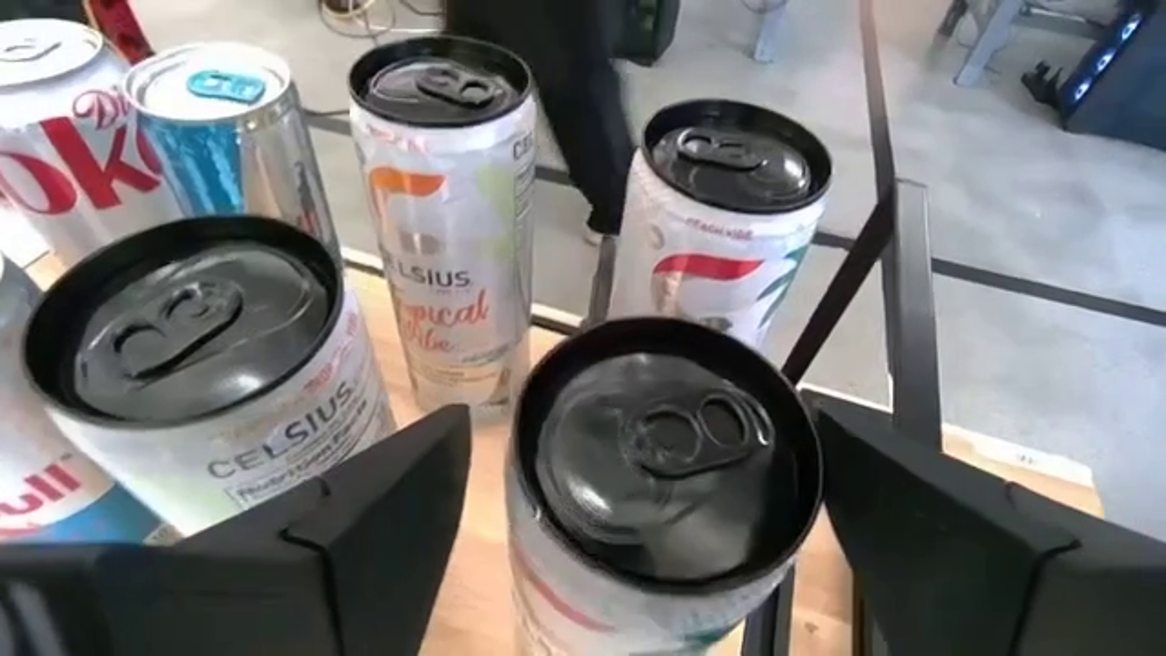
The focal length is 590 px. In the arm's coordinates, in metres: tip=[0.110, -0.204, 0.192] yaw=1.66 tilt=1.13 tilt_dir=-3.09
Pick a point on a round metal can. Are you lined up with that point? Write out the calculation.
Round metal can: at (731, 164)
Going straight down, the gripper lands at: (646, 431)
Gap right in the picture ≈ 0.029 m
Gap up in the picture ≈ 0.086 m
Picture right, in the arm's axes = (cos(yaw), sin(yaw)) = (cos(1.66), sin(1.66)) = (-0.089, 0.996)
Picture up, in the arm's axes = (-sin(yaw), cos(yaw)) = (-0.996, -0.089)
Move = gap right · picture right + gap up · picture up = 0.029 · (-0.089, 0.996) + 0.086 · (-0.996, -0.089) = (-0.088, 0.021) m
Target = tip + move = (0.110, -0.204) + (-0.088, 0.021) = (0.022, -0.183) m
Distance to move = √((-0.088)² + 0.021²) = 0.090 m
Lined up (within 0.02 m)? 0.090 ≥ 0.02, so no
